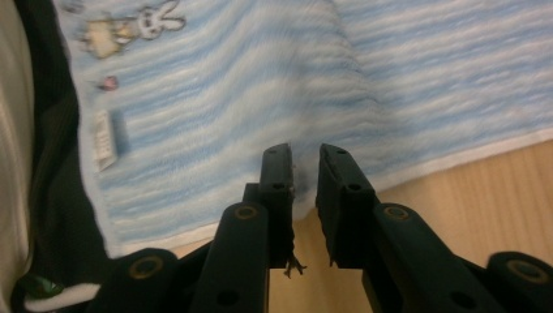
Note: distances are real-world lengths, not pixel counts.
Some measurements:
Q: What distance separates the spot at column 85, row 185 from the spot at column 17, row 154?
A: about 0.050m
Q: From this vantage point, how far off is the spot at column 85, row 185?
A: about 0.183m
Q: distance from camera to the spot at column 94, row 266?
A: about 0.202m
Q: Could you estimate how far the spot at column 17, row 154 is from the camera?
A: about 0.184m
